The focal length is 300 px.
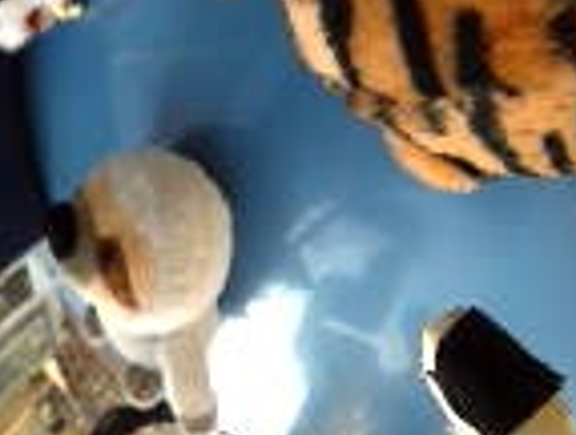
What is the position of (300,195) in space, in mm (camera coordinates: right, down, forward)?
(5, -10, 134)

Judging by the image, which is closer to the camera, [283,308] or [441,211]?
[441,211]

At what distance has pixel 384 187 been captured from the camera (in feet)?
0.37

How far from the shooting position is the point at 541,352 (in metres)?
0.10

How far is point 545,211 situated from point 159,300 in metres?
0.15

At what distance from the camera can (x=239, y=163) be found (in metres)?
0.14

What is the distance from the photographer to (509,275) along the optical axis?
0.10 metres

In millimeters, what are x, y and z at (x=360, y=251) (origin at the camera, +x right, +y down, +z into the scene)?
(31, 14, 129)

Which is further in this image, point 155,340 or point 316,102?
point 155,340

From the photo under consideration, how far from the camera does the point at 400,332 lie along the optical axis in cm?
13.5

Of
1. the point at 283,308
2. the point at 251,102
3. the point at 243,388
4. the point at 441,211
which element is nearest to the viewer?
the point at 441,211

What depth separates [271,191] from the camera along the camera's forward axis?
0.14 meters

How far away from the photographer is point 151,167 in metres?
0.12

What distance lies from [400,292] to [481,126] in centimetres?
9.4

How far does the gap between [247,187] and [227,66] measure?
0.177 feet

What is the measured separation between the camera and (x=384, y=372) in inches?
5.97

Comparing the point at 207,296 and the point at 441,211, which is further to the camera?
the point at 207,296

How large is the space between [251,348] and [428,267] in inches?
5.68

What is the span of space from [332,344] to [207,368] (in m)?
0.07

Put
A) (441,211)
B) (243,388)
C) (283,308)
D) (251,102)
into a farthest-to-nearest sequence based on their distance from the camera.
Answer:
(243,388) → (283,308) → (251,102) → (441,211)

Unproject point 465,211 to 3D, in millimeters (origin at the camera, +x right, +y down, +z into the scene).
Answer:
(63, -4, 99)

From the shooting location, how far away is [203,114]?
0.478 ft
